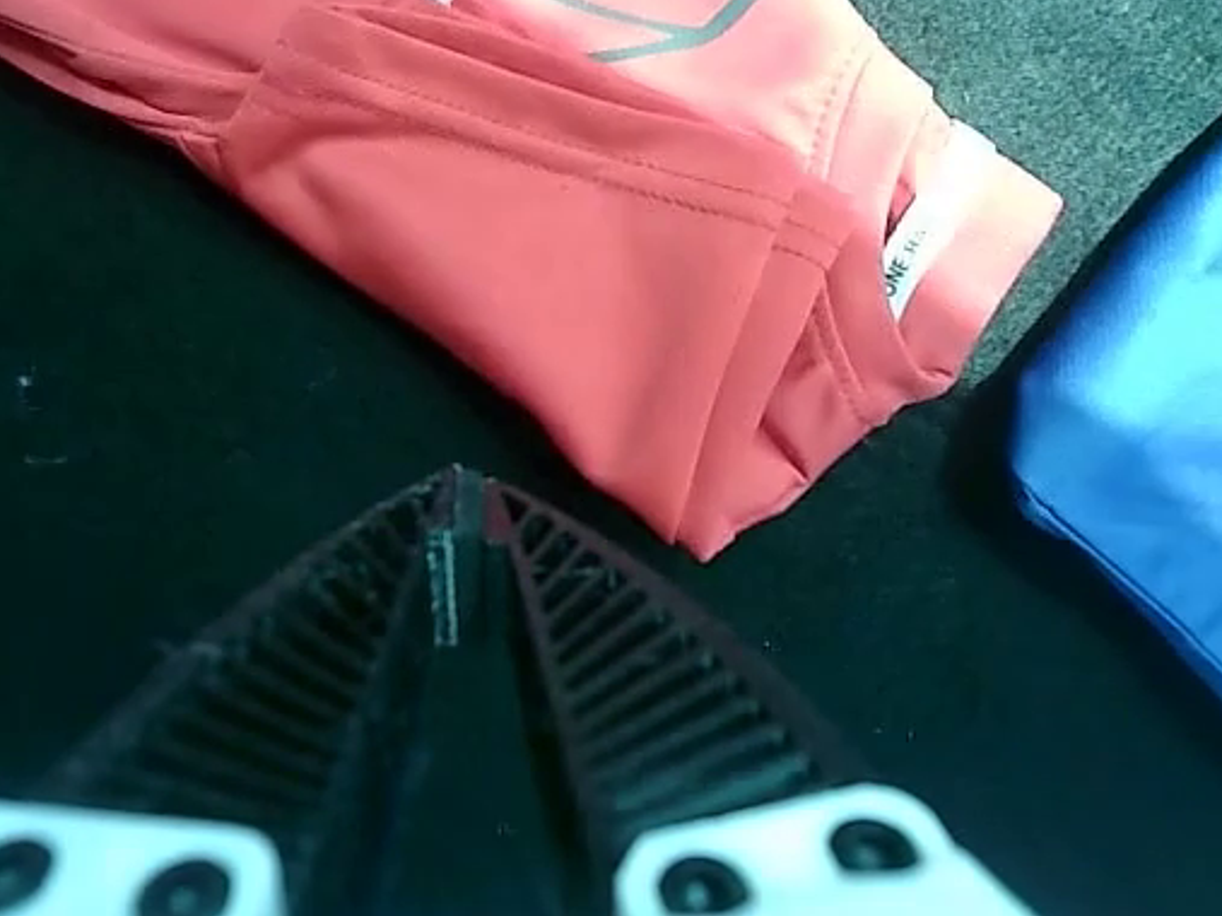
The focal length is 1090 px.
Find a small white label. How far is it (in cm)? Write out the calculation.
Position in the image: (919, 239)
Edges: (887, 297), (977, 135)
Apparent size = √((977 - 887)² + (297 - 135)²) = 185 px
Actual size ≈ 4.3 cm
Depth = focal length · actual size / apparent size = 1090 · 4.3 / 185 = 25.3 cm
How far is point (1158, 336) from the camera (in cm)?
24.8
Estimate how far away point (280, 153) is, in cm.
24.4
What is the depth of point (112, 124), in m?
0.26
